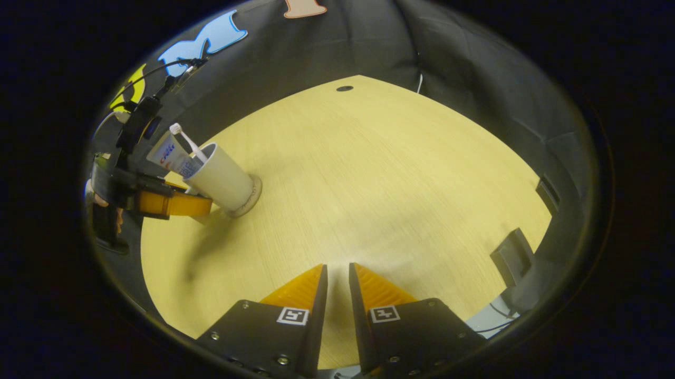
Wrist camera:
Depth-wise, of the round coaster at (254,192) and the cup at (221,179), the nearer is the cup.
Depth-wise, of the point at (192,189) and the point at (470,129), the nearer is the point at (192,189).
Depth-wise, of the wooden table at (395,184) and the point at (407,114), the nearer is the wooden table at (395,184).
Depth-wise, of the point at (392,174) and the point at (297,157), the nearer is the point at (392,174).
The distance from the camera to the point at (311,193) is 9.2 inches.
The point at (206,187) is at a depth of 7.3 inches.
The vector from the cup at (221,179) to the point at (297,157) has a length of 5.3 inches.
